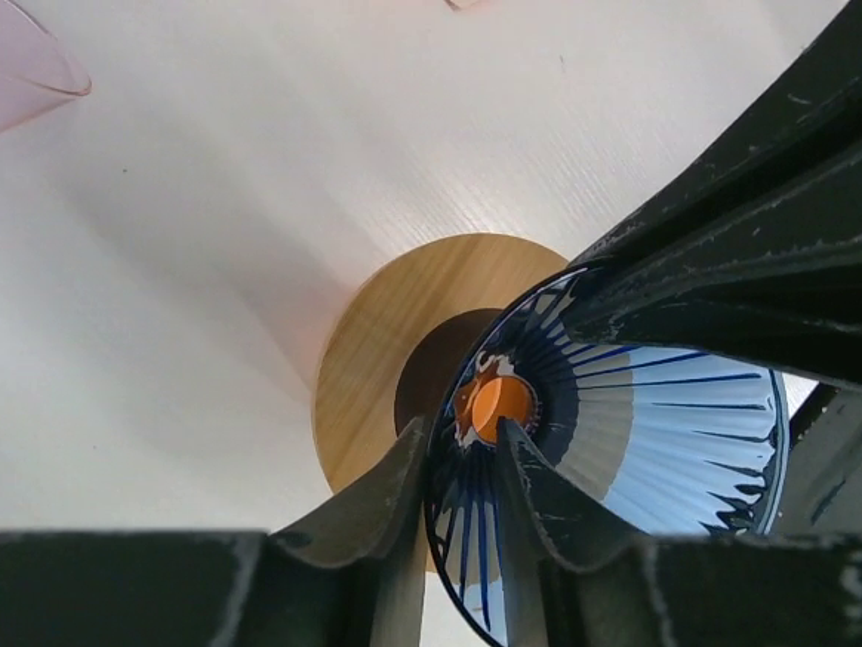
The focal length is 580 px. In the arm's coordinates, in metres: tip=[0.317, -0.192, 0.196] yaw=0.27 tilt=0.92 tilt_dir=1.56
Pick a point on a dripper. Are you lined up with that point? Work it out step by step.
Dripper: at (659, 430)
Where the gripper would land, going straight down: (464, 428)
Offset right in the picture: about 0.054 m
Offset up in the picture: about -0.003 m
Picture right, in the arm's axes = (cos(yaw), sin(yaw)) = (cos(0.27), sin(0.27)) = (0.964, 0.267)
Picture up, in the arm's axes = (-sin(yaw), cos(yaw)) = (-0.267, 0.964)
Move = offset right * picture right + offset up * picture up = 0.054 * (0.964, 0.267) + (-0.003) * (-0.267, 0.964) = (0.053, 0.012) m
Goal = tip + move = (0.317, -0.192) + (0.053, 0.012) = (0.370, -0.180) m
Distance to move = sqrt(0.053^2 + 0.012^2) = 0.054 m
Lined up (within 0.02 m)? 0.054 >= 0.02, so no
